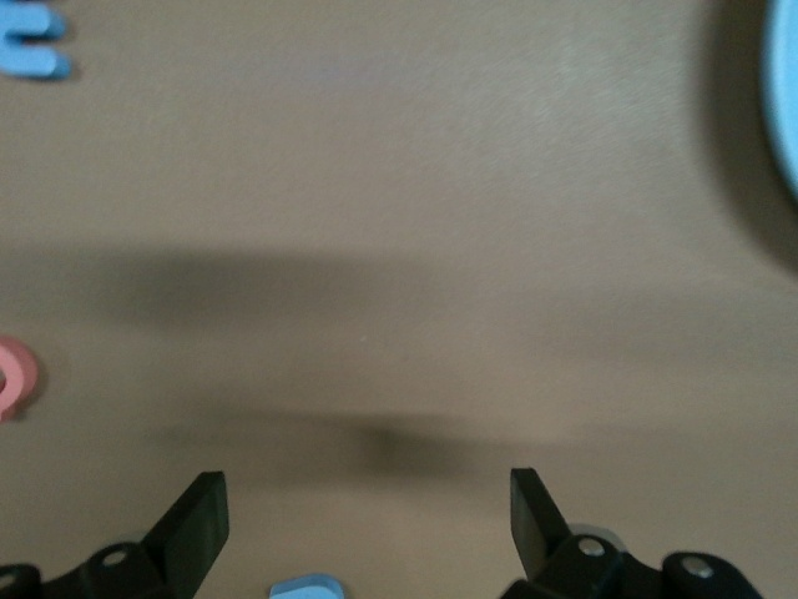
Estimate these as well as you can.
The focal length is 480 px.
Input: Determine the axial distance between the fingertips and the blue plate @ (x=777, y=115).
Output: 9mm
Input: If I wanted my jaws lined up with the blue plate @ (x=777, y=115), how far would I slide sideways?
Output: 137mm right
Input: in the cam frame, jaws up or down toward the blue plate @ (x=777, y=115)
Output: up
